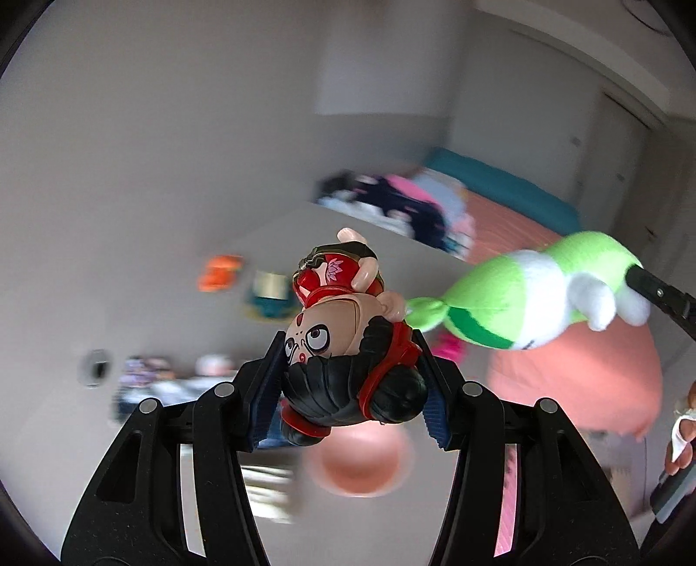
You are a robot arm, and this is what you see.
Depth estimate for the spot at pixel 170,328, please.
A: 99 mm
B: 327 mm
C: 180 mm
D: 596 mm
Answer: B
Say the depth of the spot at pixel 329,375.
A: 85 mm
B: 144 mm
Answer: A
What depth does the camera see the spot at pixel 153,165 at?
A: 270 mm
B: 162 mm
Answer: A
